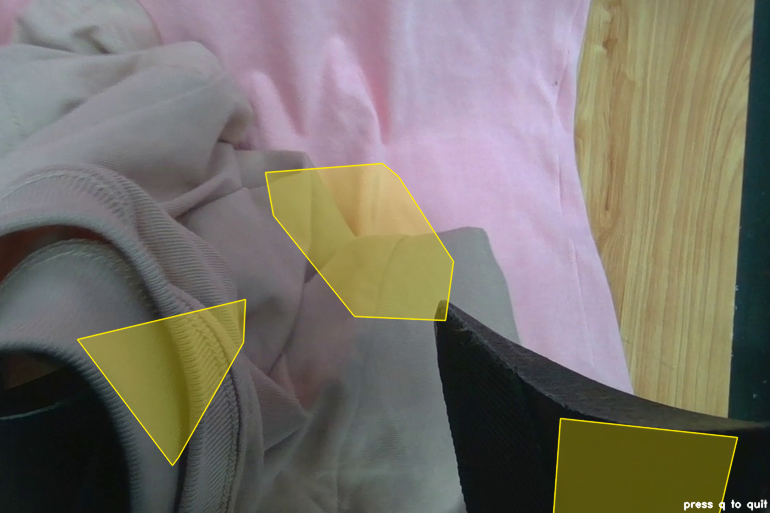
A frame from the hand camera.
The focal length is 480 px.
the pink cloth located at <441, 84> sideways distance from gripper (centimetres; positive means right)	6.0
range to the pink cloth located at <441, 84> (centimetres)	24.1
